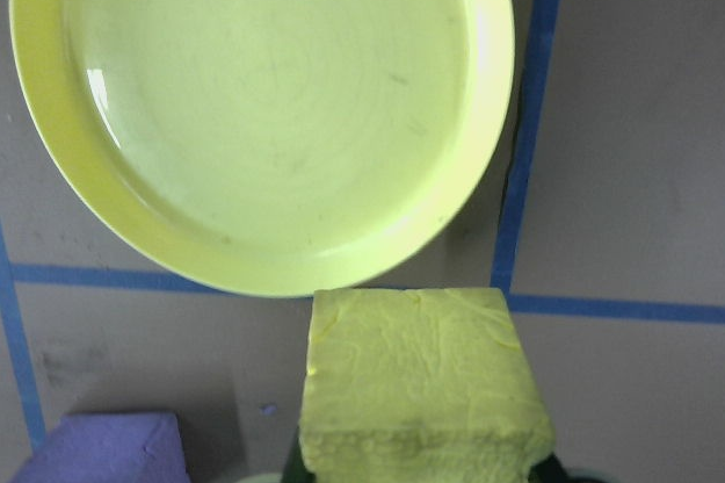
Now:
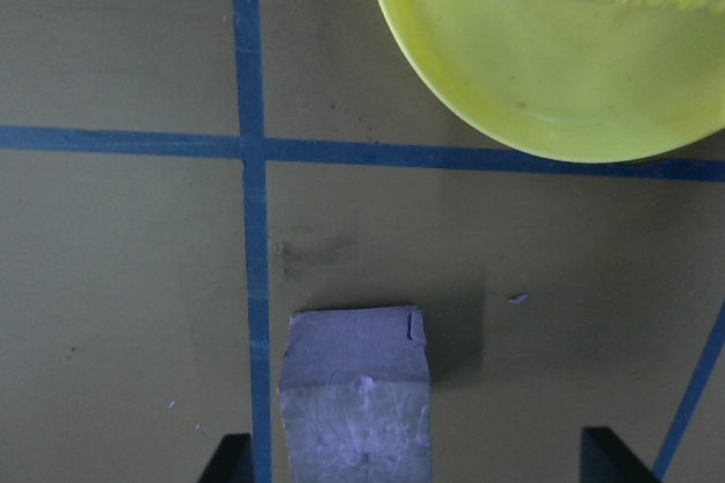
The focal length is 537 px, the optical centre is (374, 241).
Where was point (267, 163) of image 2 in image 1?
[15, 284]
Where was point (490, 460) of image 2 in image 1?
out of view
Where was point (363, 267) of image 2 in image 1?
[119, 376]
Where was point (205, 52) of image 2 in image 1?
out of view
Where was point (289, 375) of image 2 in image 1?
out of view
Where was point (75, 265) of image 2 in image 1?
out of view
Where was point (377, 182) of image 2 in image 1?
[116, 302]
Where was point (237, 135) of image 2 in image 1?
out of view
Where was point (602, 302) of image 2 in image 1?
hidden
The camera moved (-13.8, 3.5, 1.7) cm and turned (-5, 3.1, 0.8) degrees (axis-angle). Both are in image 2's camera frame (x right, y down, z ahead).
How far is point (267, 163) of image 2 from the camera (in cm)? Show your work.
Same point in image 1: (15, 284)
Lens distortion: small
Without the rotation = (15, 284) rotated by (5, -3.1, -0.8) degrees = (-27, 243)
Shift in x = -27 - 267 = -294 px
Pixels from centre = -27 - 374 = -401 px
Depth = (focal length × move right - pixels from centre × move ahead) / shift = (537 × (-13.8) - (-401) × 1.7) / (-294) = (-7410.6 - (-681.7)) / (-294) = -6728.9 / (-294) = 22.9 cm
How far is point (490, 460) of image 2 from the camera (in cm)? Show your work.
Same point in image 1: out of view, so can't triangulate
Estimated depth ≈ 31.5 cm
